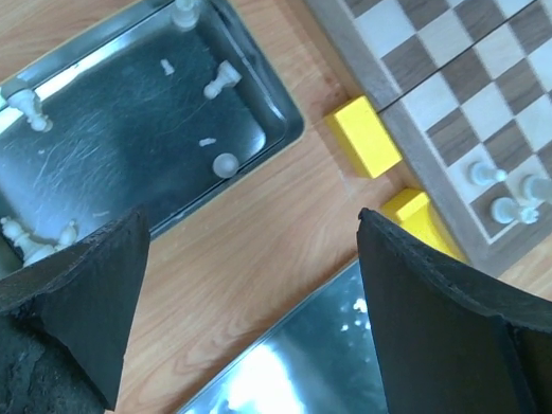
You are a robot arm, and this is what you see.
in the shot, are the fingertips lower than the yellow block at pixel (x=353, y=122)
yes

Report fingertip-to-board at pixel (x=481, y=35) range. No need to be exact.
approximately 24 cm

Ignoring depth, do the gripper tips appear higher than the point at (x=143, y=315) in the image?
yes

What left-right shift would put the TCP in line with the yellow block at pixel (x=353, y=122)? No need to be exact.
right: 6 cm

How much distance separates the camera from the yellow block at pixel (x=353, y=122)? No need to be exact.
approximately 29 cm

